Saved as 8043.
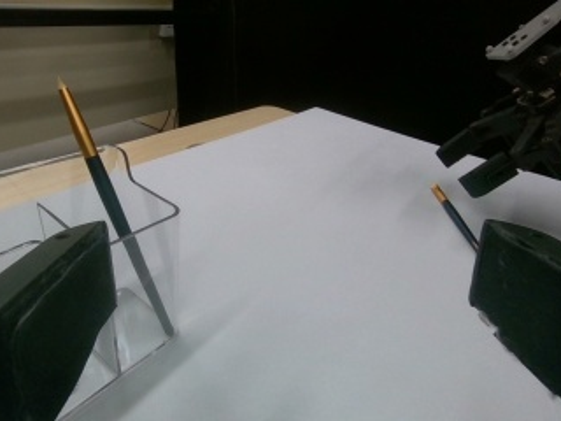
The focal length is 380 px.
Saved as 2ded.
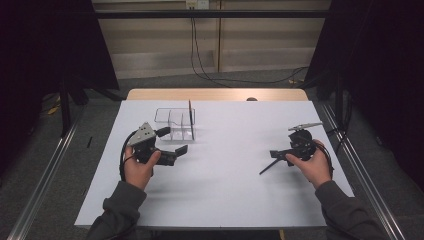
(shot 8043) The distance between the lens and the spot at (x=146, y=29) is 163.0 cm.
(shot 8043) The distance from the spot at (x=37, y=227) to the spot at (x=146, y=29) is 172.5 cm.
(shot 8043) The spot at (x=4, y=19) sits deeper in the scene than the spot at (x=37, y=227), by 63.7 cm.
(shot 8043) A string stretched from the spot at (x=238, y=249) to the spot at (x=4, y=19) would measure 91.7 cm.
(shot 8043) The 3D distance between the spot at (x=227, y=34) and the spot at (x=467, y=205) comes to 130.0 cm.
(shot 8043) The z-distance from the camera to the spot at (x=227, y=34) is 145.2 cm.
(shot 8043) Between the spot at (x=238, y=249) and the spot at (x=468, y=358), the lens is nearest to the spot at (x=468, y=358).
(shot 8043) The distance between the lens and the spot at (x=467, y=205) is 41.7 cm.
